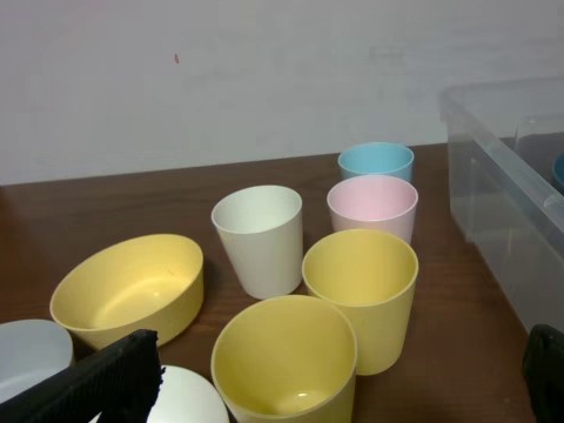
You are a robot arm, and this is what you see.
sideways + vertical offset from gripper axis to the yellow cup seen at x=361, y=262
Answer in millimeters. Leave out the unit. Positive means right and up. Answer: [21, -91]
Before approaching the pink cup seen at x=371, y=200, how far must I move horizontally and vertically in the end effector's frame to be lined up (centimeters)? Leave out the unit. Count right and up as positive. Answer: [3.5, -7.5]
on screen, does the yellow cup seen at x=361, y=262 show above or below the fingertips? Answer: above
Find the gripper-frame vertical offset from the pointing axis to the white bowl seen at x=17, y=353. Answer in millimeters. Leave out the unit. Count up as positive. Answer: -152
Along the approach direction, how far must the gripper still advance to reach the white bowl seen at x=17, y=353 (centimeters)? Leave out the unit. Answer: 14.1
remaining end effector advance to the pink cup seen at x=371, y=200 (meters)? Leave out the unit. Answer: 0.254
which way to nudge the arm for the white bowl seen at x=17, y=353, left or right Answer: left
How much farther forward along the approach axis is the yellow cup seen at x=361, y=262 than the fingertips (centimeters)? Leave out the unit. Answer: 17.6
